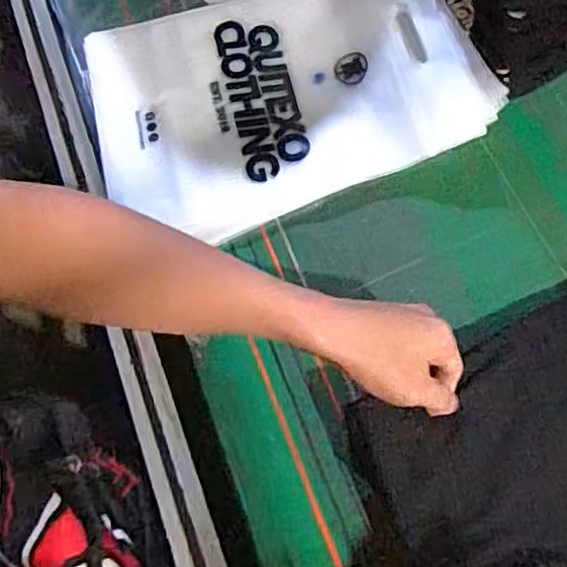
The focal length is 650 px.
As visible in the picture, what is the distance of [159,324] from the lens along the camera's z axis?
0.465m

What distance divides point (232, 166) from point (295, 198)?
0.073 metres

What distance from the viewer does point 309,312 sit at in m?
0.452

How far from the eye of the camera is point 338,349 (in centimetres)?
45.3

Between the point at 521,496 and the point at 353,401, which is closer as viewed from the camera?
the point at 521,496

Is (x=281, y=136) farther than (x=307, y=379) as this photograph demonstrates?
Yes

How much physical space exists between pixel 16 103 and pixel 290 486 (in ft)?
5.523

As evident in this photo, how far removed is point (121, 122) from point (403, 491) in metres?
0.444

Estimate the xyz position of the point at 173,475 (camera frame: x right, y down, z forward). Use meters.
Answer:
(-0.090, 0.160, 0.611)

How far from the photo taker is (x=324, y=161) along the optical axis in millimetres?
630

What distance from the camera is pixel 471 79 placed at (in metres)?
0.599

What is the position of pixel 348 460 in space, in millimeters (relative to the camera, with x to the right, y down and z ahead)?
(56, 141, 563)

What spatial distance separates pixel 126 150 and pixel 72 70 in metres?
0.166

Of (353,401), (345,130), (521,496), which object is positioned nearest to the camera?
(521,496)

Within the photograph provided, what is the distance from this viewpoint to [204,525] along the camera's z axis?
1.963 ft

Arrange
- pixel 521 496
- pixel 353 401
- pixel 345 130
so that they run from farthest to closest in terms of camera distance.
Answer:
pixel 345 130 > pixel 353 401 > pixel 521 496

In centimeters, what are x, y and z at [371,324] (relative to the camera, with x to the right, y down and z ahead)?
(6.2, 2.7, 45.6)

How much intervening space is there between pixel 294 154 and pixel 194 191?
0.103 meters

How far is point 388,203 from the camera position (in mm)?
613

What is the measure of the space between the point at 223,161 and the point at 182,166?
1.63 inches

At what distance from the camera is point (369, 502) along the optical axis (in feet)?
1.807

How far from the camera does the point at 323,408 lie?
0.575 meters
